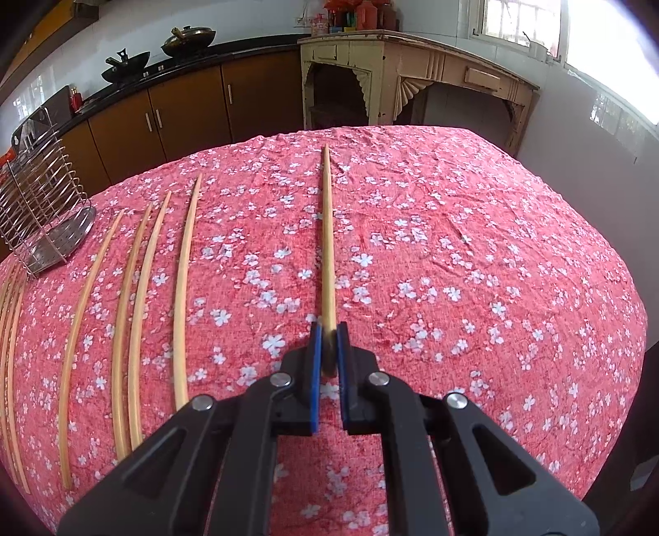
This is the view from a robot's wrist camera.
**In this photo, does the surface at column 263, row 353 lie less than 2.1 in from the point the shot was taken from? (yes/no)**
no

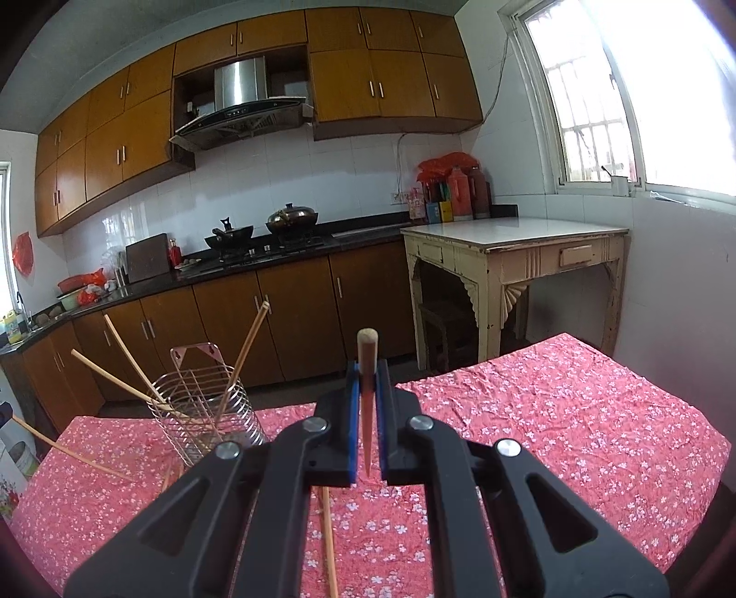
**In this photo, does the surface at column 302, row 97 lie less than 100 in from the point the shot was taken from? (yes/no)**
yes

